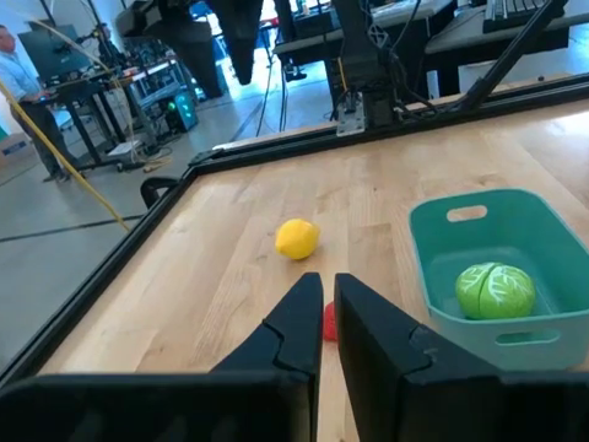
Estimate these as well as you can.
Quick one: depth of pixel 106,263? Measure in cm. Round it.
51 centimetres.
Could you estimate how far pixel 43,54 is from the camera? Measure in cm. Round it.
I'd estimate 348 centimetres.
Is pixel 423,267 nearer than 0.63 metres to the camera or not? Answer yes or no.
yes
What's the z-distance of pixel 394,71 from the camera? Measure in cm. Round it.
Maybe 64 centimetres.
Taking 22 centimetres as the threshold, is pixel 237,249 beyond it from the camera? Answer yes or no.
yes
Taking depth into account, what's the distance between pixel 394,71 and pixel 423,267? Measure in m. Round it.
approx 0.40 metres
